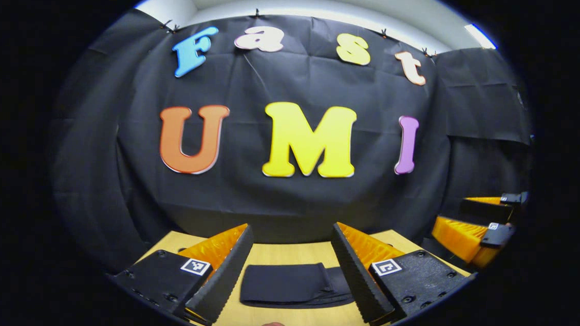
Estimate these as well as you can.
Looking at this photo, what's the depth of point (393, 91)?
62.3 centimetres
Quick one: depth of point (356, 130)?
61.9 centimetres
How far is point (356, 130) away from point (393, 91)?
34.5 centimetres
Guess how far point (361, 123) is from the lens.
61.9 centimetres
